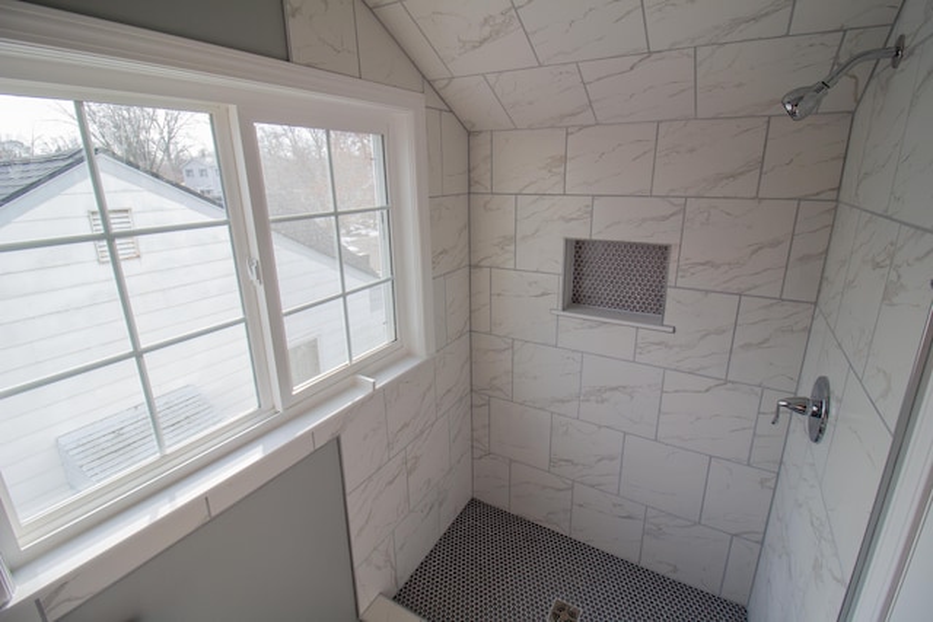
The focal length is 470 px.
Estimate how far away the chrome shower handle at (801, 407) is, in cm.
131.8
